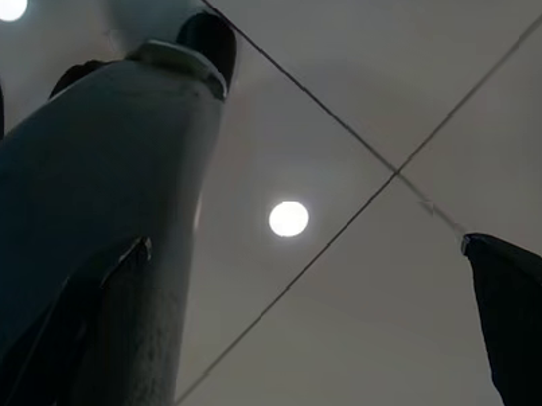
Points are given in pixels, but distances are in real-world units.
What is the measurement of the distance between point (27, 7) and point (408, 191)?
479 millimetres

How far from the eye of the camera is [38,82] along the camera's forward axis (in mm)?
584

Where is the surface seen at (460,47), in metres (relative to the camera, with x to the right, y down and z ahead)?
(0.216, -0.178, 0.612)

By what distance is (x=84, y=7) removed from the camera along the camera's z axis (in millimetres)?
568

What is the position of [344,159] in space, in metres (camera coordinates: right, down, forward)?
(0.087, -0.053, 0.642)

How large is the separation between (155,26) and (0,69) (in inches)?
6.94

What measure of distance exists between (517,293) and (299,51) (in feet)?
1.773

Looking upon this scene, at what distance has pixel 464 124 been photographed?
25.17 inches

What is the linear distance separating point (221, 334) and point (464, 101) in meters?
0.410

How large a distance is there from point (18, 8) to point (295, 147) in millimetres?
339

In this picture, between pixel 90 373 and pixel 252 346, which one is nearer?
pixel 90 373

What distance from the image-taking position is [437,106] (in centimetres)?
63.1

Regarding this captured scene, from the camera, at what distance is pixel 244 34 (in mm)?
593

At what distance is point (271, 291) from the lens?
0.680 m

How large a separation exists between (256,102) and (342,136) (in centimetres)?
10.9

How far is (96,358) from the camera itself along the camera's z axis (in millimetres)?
82

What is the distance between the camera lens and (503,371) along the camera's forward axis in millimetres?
101

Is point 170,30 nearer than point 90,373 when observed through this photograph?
No

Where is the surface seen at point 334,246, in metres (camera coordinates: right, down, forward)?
(0.077, 0.052, 0.670)

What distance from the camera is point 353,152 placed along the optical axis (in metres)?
0.641
